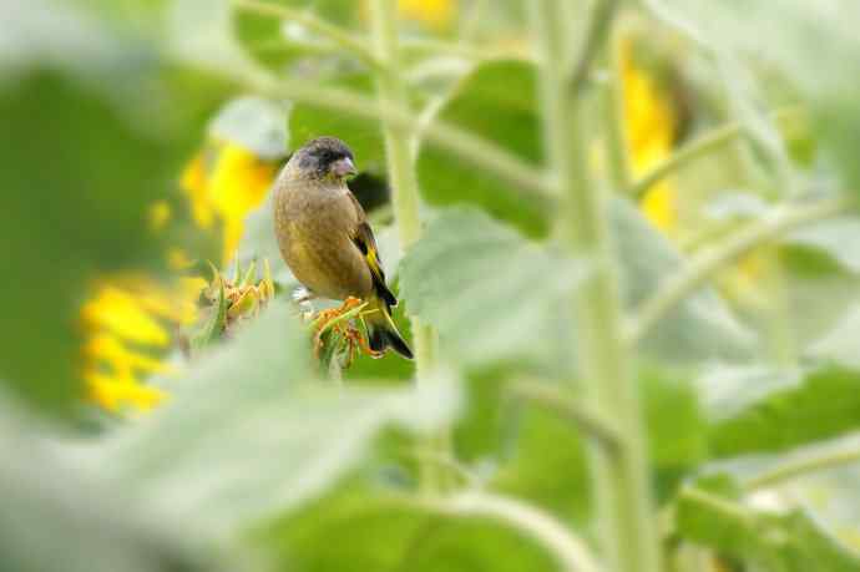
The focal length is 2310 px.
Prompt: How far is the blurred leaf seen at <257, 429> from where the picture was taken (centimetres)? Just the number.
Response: 118

